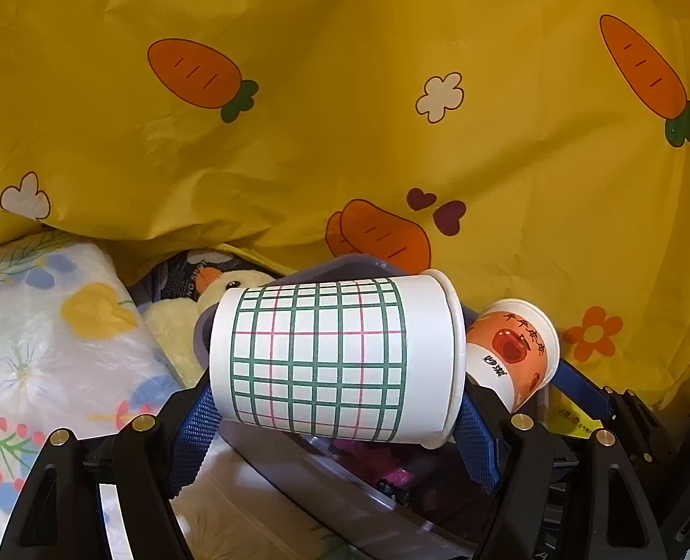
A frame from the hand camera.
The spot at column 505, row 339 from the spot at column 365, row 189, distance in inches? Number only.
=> 11.7
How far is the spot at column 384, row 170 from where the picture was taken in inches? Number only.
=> 15.2
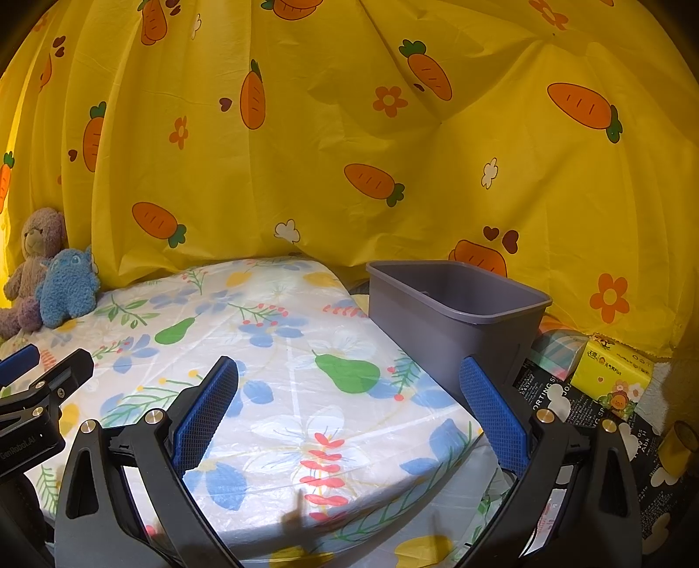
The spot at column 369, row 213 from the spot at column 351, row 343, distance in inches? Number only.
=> 16.7
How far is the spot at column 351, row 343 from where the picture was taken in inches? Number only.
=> 14.1
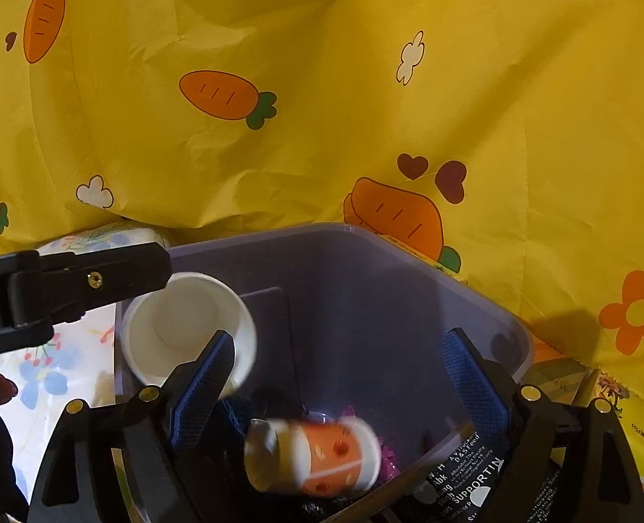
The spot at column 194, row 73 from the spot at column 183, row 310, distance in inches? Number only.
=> 16.1
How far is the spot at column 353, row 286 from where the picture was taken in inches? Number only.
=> 12.1
